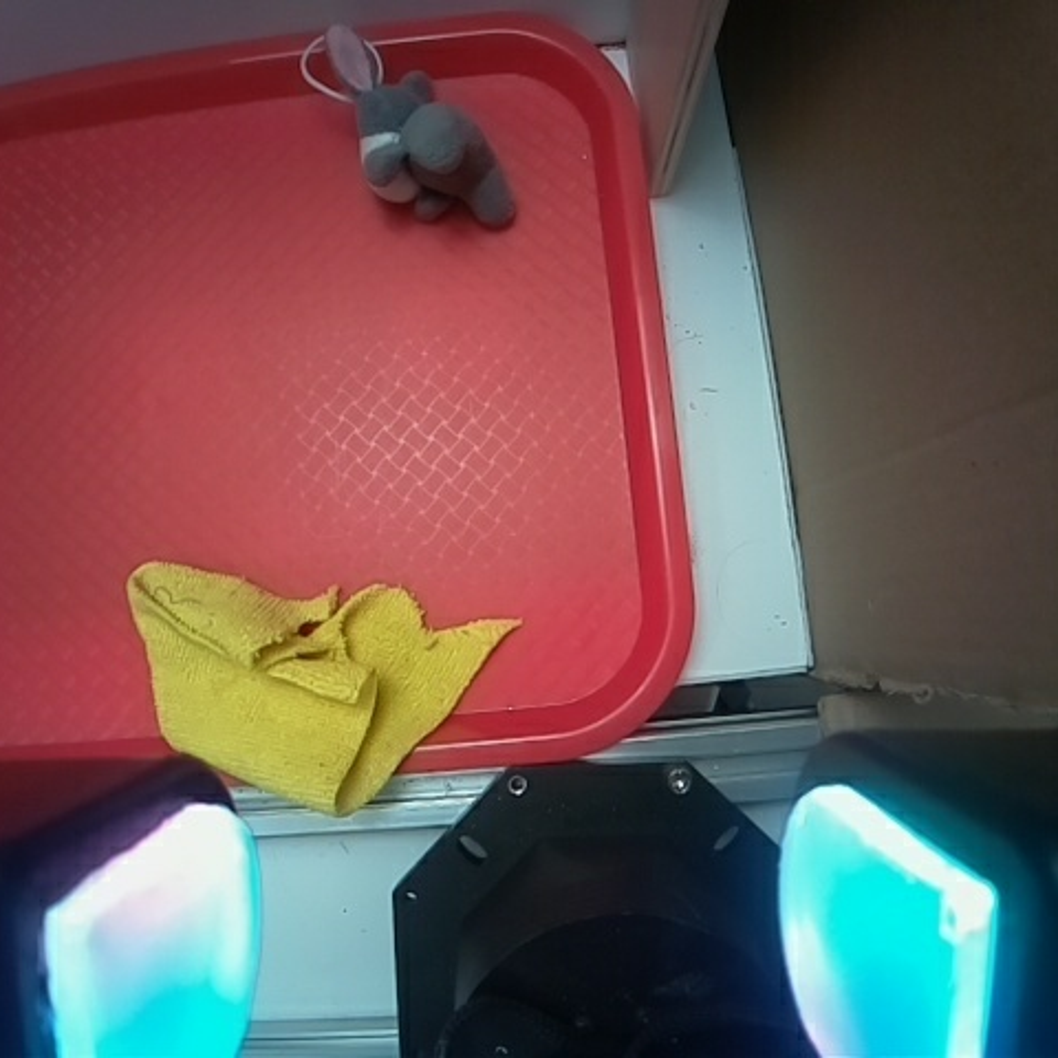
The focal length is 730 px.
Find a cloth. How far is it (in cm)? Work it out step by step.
Position in the image: (305, 673)
Endpoints: (143, 638), (442, 723)
Size in the image = sqrt((442 - 143)^2 + (723 - 638)^2) = 311 px
True size ≈ 13.2 cm
Depth = focal length * true size / size in the image = 730 * 13.2 / 311 = 31.0 cm
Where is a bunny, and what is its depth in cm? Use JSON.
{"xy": [424, 153], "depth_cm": 27.8}
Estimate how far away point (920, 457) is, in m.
0.21
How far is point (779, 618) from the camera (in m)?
0.31
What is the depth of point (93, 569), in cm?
31.3
